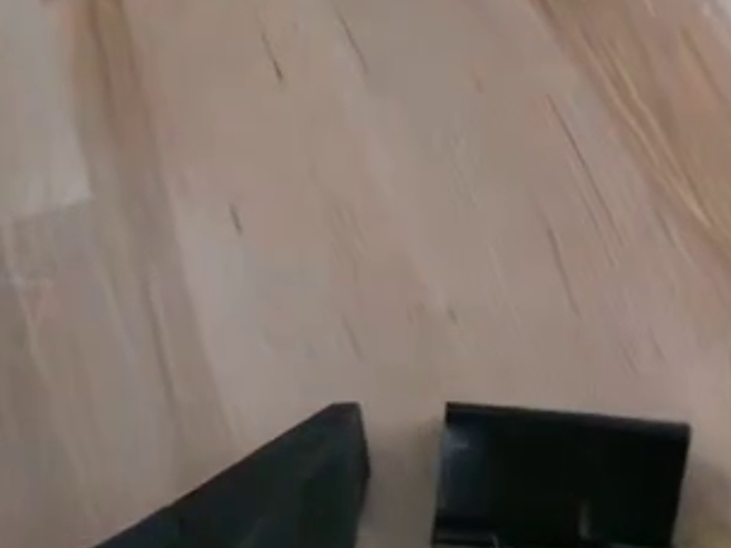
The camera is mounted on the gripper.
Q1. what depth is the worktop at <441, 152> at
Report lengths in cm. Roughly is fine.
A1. I'd say 13 cm.

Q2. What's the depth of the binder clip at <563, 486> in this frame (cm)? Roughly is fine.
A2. The depth is 10 cm.

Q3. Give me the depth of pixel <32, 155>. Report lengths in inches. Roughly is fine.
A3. About 6 in.

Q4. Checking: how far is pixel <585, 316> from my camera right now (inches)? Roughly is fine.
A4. Estimated at 5 in.

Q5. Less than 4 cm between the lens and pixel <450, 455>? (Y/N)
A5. N

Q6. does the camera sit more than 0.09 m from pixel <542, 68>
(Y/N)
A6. Y

